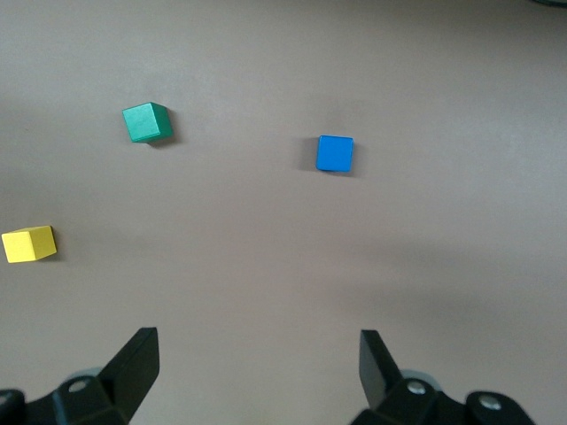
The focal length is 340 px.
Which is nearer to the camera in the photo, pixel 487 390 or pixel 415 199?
pixel 415 199

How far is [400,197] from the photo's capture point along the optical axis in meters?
0.55

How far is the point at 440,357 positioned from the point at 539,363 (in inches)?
6.57

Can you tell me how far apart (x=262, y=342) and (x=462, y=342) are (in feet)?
1.14

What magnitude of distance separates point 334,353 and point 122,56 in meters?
0.61

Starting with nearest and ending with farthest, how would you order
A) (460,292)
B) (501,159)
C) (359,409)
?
(501,159) → (460,292) → (359,409)

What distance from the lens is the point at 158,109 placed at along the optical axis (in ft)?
1.71

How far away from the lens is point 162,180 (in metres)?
0.57

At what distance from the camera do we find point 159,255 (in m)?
0.59

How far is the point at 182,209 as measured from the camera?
577 mm

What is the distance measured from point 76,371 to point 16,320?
145 millimetres

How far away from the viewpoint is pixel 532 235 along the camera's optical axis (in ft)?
1.80

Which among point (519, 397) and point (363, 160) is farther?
point (519, 397)

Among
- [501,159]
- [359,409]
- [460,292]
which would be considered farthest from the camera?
[359,409]

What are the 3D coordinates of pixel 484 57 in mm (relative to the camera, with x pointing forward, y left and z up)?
(510, -298, 235)

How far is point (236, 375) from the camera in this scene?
62.2cm

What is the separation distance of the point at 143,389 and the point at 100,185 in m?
0.53

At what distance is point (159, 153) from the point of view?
0.56 m

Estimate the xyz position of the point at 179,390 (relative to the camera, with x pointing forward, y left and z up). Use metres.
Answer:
(0.635, 0.199, -0.331)

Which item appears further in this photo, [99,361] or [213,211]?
[99,361]

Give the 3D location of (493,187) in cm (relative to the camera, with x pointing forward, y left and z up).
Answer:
(54.1, -33.1, 4.2)

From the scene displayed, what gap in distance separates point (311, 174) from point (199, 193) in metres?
0.19

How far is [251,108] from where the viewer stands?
54.3cm
